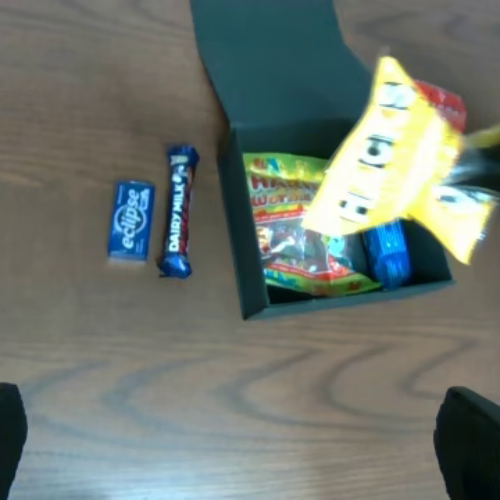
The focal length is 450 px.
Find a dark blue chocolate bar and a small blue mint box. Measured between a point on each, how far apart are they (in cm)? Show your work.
Dark blue chocolate bar: pixel (175, 268), depth: about 44.8 cm
Small blue mint box: pixel (135, 193), depth: about 46.3 cm
Offset across the image: about 8.7 cm
Depth offset = 46.3 - 44.8 = 1.5 cm
Distance = sqrt(offset across the image^2 + depth offset^2) = sqrt(8.7^2 + 1.5^2) = 8.8 cm
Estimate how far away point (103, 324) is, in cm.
44.3
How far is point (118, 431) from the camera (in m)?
0.42
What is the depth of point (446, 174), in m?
0.29
